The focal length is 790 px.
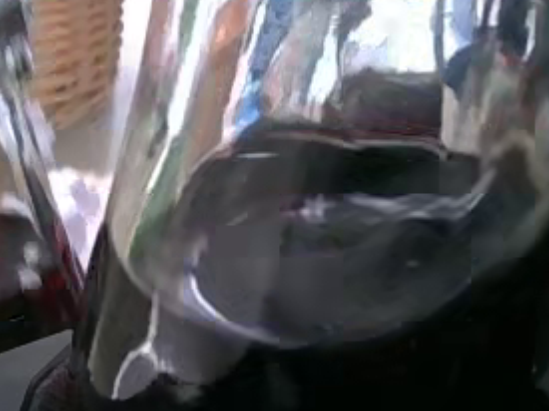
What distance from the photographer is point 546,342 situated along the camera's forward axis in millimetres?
66

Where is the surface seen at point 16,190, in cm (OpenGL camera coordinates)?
(-4.4, 0.3, -13.2)

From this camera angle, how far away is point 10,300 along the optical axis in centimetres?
13.2

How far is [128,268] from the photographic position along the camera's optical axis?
6.9 cm

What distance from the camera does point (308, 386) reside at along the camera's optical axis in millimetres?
62

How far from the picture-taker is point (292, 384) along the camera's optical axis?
0.06 metres

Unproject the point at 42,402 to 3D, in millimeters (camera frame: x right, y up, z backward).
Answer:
(-22, -19, -74)

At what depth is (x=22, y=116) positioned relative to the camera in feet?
0.43

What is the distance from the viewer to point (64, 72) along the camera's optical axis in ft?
1.48

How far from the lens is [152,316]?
2.61 inches

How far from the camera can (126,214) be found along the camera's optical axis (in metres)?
0.07
